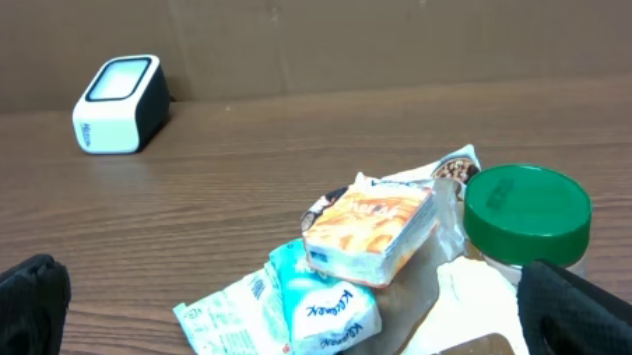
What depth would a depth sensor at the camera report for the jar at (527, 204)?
0.247 m

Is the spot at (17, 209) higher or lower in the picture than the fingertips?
higher

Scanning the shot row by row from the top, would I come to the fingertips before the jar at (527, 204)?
no

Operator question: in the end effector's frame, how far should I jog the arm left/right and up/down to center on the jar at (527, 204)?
right 0.122 m, down 0.076 m

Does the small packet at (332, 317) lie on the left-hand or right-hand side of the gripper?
right

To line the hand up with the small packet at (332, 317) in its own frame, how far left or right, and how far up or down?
right 0.015 m, down 0.120 m

